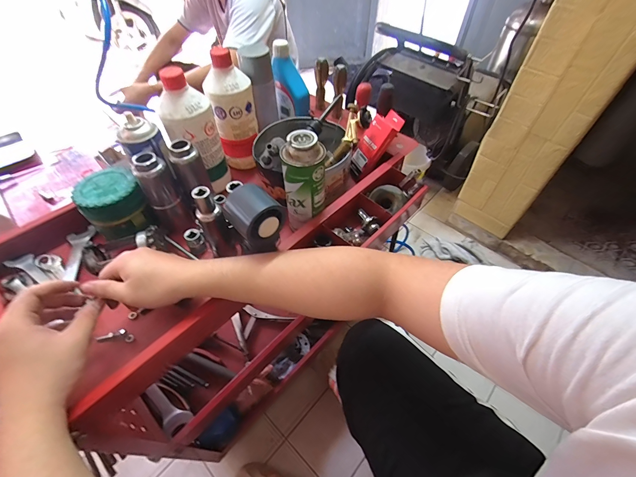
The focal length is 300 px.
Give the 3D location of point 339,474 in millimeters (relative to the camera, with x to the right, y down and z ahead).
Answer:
(61, 685, 863)

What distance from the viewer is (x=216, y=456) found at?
787 millimetres

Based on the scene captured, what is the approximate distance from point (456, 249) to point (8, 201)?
199.8cm

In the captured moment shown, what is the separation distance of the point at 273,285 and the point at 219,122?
381 mm

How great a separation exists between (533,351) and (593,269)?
1495 mm

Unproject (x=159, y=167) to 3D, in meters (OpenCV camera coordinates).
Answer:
(-0.247, -0.110, 0.464)

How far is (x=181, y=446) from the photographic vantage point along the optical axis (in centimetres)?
57.4

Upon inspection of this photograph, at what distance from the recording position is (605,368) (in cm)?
18.2

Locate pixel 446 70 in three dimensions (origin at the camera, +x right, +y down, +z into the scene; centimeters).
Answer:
(50.1, -65.8, 116.4)

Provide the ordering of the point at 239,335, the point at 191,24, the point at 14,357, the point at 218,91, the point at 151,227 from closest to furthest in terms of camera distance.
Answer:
1. the point at 14,357
2. the point at 151,227
3. the point at 218,91
4. the point at 239,335
5. the point at 191,24

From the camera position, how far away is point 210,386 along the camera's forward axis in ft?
2.076

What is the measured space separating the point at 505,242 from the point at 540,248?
5.47 inches

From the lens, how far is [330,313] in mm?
368

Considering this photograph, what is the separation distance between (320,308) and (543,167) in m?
1.109

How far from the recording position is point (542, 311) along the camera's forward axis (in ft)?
0.724

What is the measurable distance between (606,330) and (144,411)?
715mm

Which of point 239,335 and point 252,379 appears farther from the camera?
point 252,379

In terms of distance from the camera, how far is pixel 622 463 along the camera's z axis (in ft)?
0.566

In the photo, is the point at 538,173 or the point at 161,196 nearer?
the point at 161,196

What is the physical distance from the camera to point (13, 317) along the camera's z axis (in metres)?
0.303

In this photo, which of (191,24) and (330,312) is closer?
(330,312)

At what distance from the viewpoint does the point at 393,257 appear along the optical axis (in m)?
0.368

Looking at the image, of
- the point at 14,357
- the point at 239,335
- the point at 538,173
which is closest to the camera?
the point at 14,357
